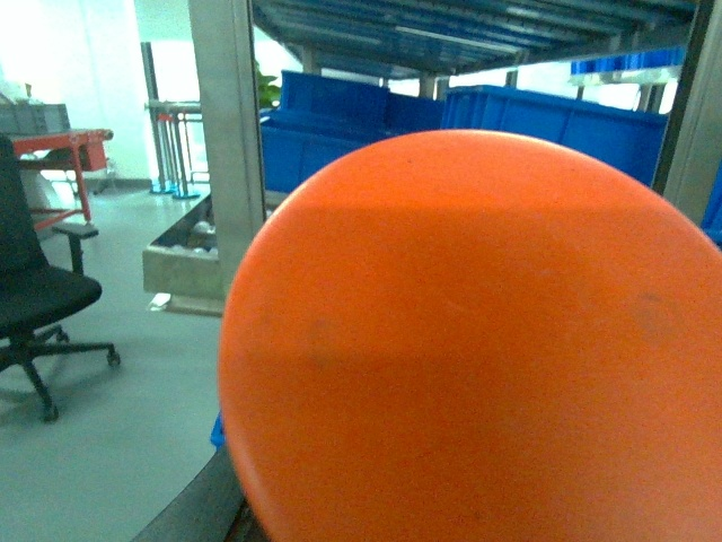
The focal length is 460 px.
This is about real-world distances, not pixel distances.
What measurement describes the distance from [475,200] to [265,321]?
3.6cm

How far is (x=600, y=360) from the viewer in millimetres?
61

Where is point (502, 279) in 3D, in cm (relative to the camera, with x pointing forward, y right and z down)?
(6.4, 1.9, 0.0)

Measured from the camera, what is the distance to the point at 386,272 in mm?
65

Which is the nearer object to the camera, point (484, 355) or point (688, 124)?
point (484, 355)

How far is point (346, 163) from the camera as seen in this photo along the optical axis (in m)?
0.076

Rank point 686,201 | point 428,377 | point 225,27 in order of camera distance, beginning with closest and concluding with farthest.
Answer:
point 428,377
point 225,27
point 686,201

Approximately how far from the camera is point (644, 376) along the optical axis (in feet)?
0.197

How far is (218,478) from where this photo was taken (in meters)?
0.075

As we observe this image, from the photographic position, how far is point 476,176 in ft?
0.238

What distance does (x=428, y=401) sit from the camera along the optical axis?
2.34 inches

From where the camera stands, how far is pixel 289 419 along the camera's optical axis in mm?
60

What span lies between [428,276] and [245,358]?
0.028 m

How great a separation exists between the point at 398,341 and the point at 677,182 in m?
0.767

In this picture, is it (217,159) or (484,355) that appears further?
(217,159)

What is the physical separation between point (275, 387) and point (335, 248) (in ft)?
0.070

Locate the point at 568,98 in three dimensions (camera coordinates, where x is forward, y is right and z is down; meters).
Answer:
(0.753, 0.331, -0.307)

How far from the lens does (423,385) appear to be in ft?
0.197

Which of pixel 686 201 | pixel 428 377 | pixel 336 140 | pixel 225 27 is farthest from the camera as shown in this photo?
pixel 336 140

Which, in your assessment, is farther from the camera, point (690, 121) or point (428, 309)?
point (690, 121)

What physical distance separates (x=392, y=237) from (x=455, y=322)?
0.015m

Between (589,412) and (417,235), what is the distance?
33mm

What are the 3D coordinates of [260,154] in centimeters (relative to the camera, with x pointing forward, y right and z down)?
(58.1, -14.0, -16.4)
